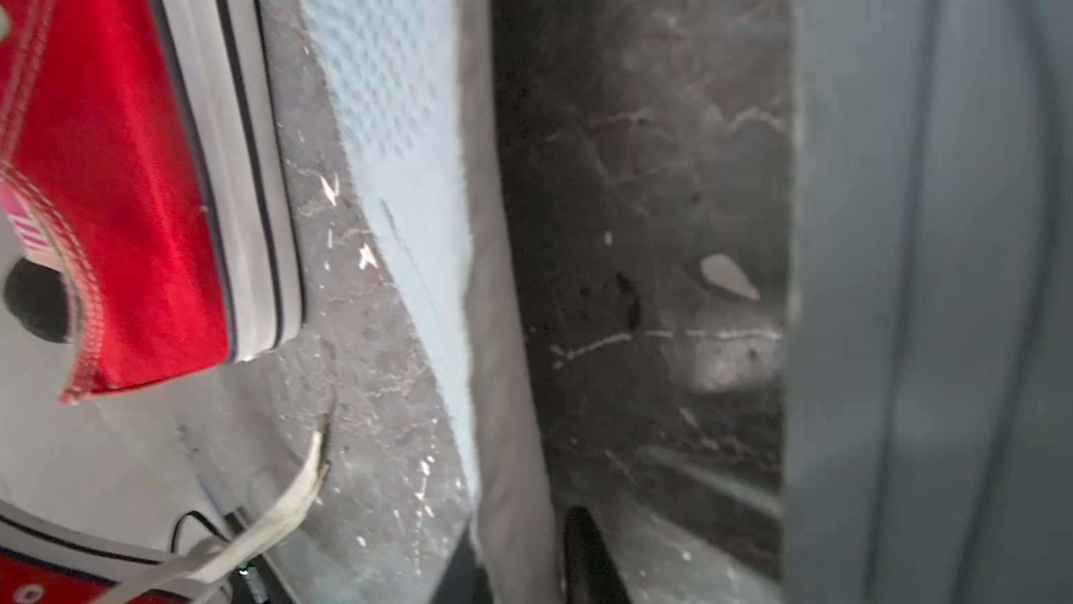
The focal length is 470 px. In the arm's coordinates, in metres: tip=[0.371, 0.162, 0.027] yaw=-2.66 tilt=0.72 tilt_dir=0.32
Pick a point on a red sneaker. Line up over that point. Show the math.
Red sneaker: pixel (82, 59)
Spot straight below the gripper: (589, 474)
Offset right in the picture ≈ -0.136 m
Offset up in the picture ≈ 0.083 m
Picture right, in the arm's axes = (cos(yaw), sin(yaw)) = (cos(-2.66), sin(-2.66)) = (-0.886, -0.463)
Picture up, in the arm's axes = (-sin(yaw), cos(yaw)) = (0.463, -0.886)
Move = offset right × picture right + offset up × picture up = -0.136 × (-0.886, -0.463) + 0.083 × (0.463, -0.886) = (0.159, -0.011) m
Target = tip + move = (0.371, 0.162) + (0.159, -0.011) = (0.530, 0.151) m
Distance to move = √(0.159² + (-0.011)²) = 0.159 m
Lined up already (within 0.02 m)? 0.159 ≥ 0.02, so no
